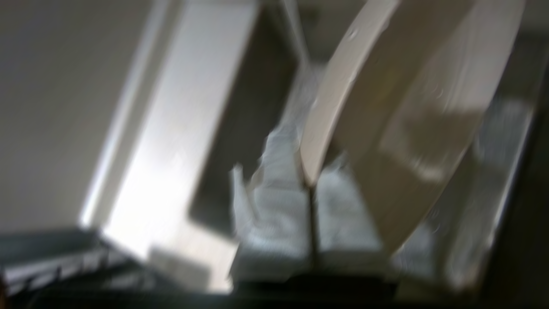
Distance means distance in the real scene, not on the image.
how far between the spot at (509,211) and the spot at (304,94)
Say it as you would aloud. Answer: forty-five centimetres
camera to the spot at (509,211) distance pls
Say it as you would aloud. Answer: forty-nine centimetres
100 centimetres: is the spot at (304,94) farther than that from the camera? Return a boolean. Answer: false
